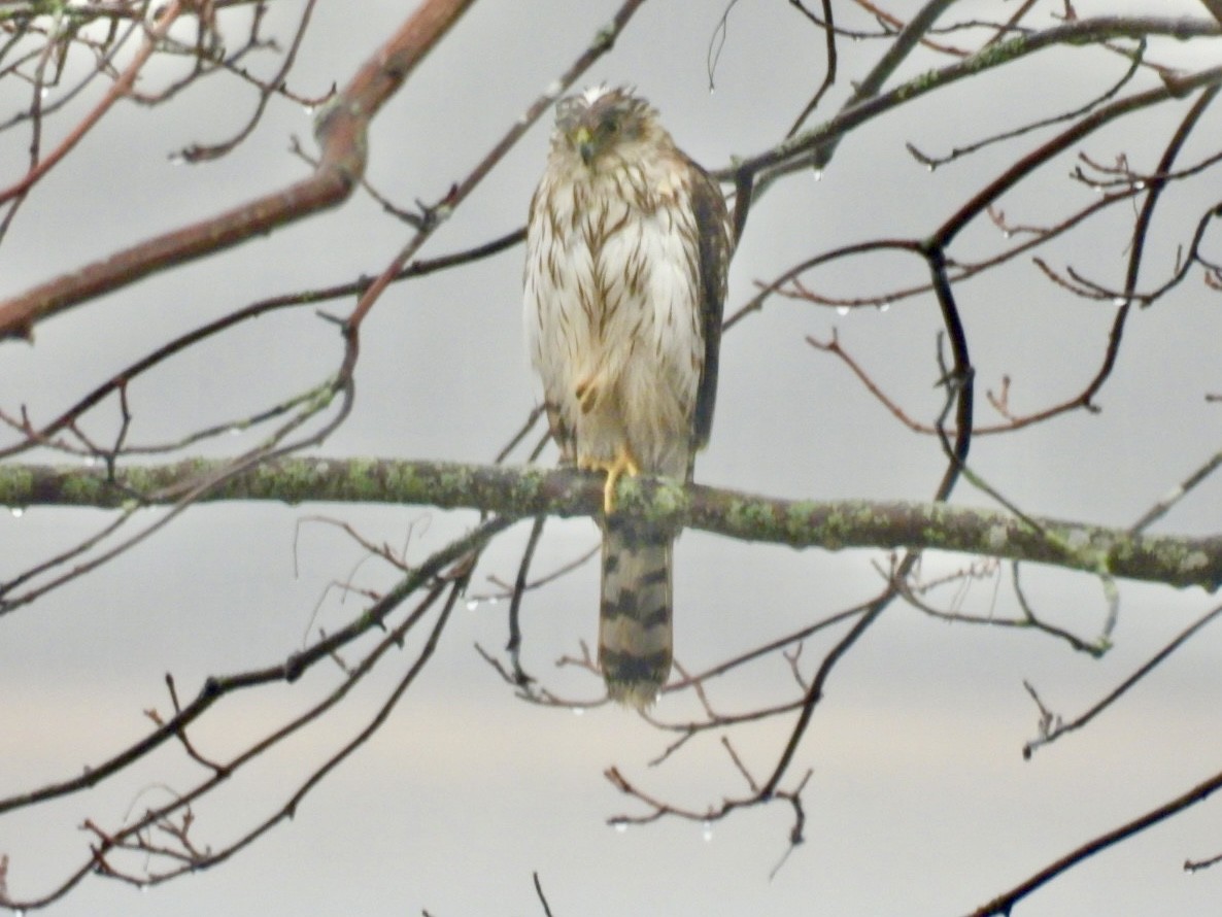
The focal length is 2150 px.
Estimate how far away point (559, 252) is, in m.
1.40
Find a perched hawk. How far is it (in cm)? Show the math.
Pixel: (628, 341)
Edge pixels: (617, 92), (642, 703)
Size in pixels = √((642 − 617)² + (703 − 92)²) = 612 px
Real size ≈ 40.0 cm
Distance from the camera = focal length × real size / size in pixels = 2150 × 40.0 / 612 = 140.5 cm
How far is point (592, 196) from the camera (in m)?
1.40
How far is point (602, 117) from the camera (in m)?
1.39
